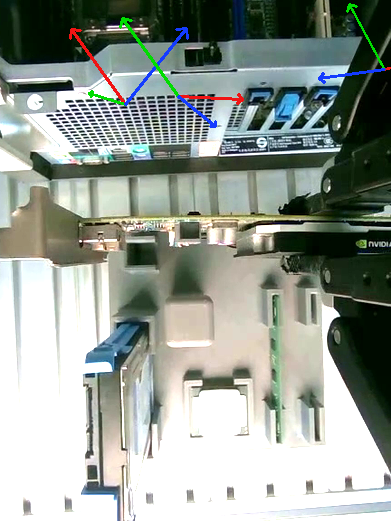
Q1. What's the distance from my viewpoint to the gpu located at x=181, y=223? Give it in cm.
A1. 14.5

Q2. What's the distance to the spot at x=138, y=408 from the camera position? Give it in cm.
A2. 24.3

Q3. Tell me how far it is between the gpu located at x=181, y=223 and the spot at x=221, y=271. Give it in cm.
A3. 21.2

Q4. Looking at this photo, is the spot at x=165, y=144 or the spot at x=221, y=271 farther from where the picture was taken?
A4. spot at x=221, y=271

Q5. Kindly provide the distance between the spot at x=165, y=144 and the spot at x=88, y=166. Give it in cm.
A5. 8.4

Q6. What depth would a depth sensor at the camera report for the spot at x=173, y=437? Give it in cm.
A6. 34.7

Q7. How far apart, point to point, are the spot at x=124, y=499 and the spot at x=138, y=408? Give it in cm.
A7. 5.5

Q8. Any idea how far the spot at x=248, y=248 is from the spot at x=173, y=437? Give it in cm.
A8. 27.0

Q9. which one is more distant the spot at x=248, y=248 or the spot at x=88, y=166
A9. spot at x=88, y=166

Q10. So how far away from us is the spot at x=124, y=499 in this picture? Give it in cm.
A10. 19.8

